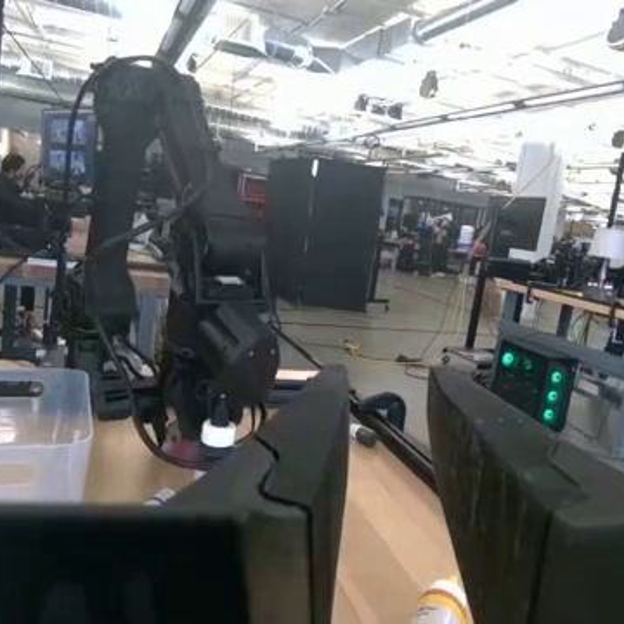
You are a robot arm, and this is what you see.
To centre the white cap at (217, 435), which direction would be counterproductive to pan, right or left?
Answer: Right
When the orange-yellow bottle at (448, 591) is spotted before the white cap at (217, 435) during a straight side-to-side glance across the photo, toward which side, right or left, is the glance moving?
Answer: Left
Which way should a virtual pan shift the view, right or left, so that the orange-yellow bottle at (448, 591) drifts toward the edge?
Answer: Left
